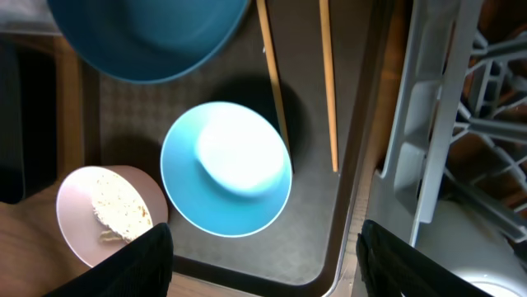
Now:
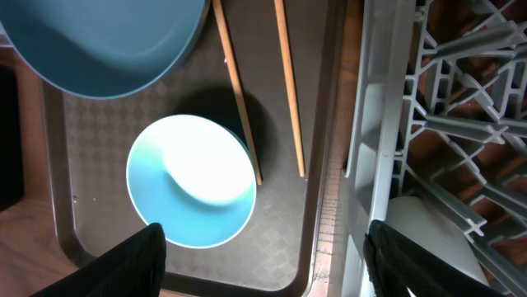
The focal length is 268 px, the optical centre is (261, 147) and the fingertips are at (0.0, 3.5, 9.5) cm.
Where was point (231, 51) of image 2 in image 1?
[271, 41]
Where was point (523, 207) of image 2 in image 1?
out of view
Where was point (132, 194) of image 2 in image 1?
[166, 181]
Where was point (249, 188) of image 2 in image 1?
[283, 178]
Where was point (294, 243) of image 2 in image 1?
[322, 239]
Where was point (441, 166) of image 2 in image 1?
[483, 171]
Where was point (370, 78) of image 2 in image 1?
[418, 76]
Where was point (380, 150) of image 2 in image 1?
[432, 149]
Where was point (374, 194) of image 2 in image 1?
[421, 194]
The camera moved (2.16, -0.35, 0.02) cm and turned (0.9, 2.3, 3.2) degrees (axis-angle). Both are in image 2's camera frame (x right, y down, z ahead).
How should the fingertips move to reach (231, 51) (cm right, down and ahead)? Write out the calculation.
Match in image 1: (271, 41)
Lens distortion: small
Without the rotation = (271, 41) rotated by (-0.9, -2.3, -3.2) degrees = (254, 46)
Parallax in x = 254 − 231 = 23 px
Pixels from centre = 254 − 261 = -7 px
Depth = (focal length × move right − pixels from centre × move ahead) ÷ parallax = (268 × 2.16 − (-7) × 0.02) ÷ 23 = (578.88 − (-0.14)) ÷ 23 = 579.02 ÷ 23 = 25.2 cm
Right of the camera = (x − centre x) × depth ÷ focal length = (231 − 261) × 25.2 ÷ 268 = -2.8 cm
Down from the camera = (y − centre y) × depth ÷ focal length = (51 − 147) × 25.2 ÷ 268 = -9.0 cm
From the fingertips = (right, down, depth) − fingertips = (-2.8, -9.0, 25.2) − (0.0, 3.5, 9.5) = (-2.8, -12.5, 15.7) cm
Between the fingers? no
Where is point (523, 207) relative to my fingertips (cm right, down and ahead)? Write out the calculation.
Match in image 1: out of view, so can't triangulate
Estimated depth ≈ 18.5 cm
Right of the camera ≈ 18.3 cm
Down from the camera ≈ 4.2 cm
From the fingertips = (right, down, depth) − fingertips = (18.3, 4.2, 18.5) − (0.0, 3.5, 9.5) = (18.3, 0.7, 9.0) cm
Between the fingers? no
